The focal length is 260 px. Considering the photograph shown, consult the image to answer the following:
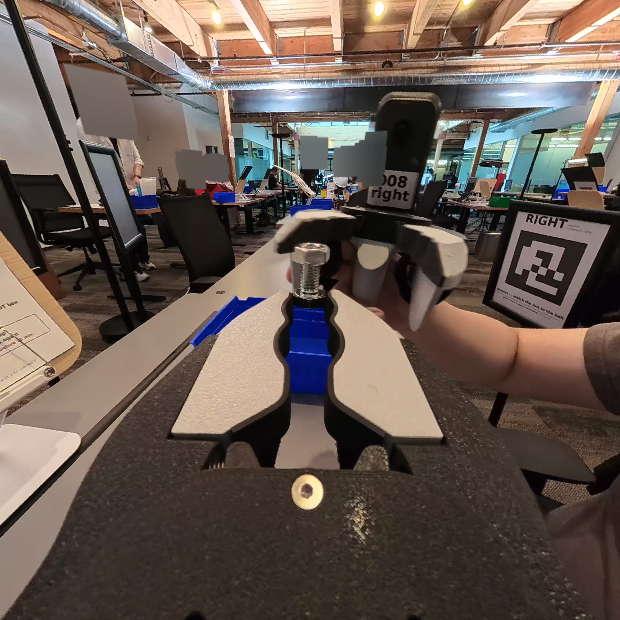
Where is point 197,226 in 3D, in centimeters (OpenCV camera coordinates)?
(-63.6, -47.5, 147.4)

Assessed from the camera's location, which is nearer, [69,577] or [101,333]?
[69,577]

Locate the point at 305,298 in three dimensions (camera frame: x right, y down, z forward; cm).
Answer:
(-0.2, -0.6, 12.8)

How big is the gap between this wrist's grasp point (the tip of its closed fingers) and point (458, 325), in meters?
0.262

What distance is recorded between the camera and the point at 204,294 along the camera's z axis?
905mm

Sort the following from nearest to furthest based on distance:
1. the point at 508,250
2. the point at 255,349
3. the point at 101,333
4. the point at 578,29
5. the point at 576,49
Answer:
the point at 255,349
the point at 508,250
the point at 101,333
the point at 578,29
the point at 576,49

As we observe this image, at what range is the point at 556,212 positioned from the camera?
593mm

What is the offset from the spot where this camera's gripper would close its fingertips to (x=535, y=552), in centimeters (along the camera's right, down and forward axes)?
(4.1, 5.1, -9.8)

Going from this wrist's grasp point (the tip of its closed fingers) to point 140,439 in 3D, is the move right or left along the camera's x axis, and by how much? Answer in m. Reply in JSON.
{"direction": "left", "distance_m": 0.039}

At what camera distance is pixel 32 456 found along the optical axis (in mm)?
368

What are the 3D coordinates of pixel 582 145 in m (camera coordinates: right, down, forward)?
(5.133, -3.106, 4.902)

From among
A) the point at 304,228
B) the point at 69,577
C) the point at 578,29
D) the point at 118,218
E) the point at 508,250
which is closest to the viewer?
the point at 69,577

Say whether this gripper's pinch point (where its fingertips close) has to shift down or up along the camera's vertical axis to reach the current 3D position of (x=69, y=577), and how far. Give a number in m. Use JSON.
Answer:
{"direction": "down", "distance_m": 0.051}

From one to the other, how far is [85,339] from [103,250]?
2.287 feet

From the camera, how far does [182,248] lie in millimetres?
1344

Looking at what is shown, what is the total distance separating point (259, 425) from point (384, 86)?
654.3cm

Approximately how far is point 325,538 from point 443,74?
6482mm

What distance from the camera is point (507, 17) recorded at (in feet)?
12.008

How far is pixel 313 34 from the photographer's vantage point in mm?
4637

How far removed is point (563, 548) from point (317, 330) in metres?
0.501

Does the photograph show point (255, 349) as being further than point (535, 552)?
Yes

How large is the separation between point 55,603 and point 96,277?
391.9 cm

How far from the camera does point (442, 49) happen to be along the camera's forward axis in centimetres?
408.5

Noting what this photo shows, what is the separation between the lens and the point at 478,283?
3002 millimetres

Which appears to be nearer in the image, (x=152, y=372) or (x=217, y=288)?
(x=152, y=372)

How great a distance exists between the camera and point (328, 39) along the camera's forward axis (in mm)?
4695

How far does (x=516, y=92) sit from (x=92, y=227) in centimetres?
697.4
